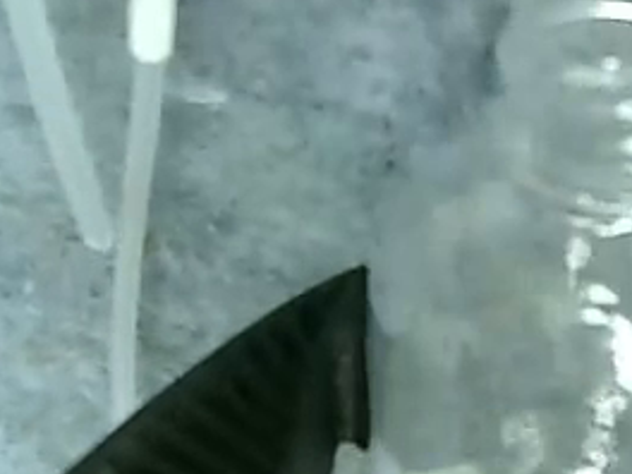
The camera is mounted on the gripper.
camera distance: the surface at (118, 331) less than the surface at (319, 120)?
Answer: No
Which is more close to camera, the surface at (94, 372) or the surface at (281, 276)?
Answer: The surface at (281, 276)
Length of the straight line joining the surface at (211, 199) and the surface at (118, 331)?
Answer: Approximately 2.9 centimetres
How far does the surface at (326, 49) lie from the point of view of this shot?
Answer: Approximately 11.4 centimetres
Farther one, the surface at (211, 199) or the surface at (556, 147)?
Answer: The surface at (211, 199)
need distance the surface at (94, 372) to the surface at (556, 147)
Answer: Approximately 7.9 centimetres
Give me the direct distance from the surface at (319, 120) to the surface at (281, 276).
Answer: Approximately 2.5 centimetres
